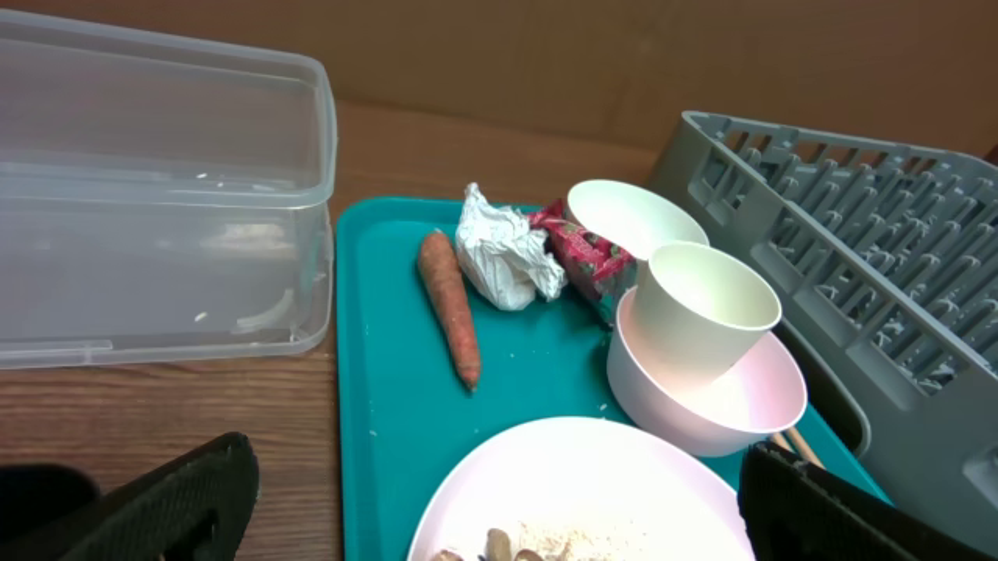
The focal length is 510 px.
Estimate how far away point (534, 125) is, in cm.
62.6
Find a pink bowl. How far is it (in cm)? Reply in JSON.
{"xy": [688, 419], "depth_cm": 26.8}
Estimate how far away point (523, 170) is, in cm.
53.9
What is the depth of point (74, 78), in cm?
31.8
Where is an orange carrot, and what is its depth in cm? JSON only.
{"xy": [438, 259], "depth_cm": 34.2}
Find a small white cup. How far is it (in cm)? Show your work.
Pixel: (683, 278)
Opposite edges: (642, 360), (740, 262)
Span in the image = sqrt((740 - 642)^2 + (360 - 262)^2) = 139 px
Physical span: about 8.5 cm
Depth = focal length * physical span / span in the image = 510 * 8.5 / 139 = 31.2 cm
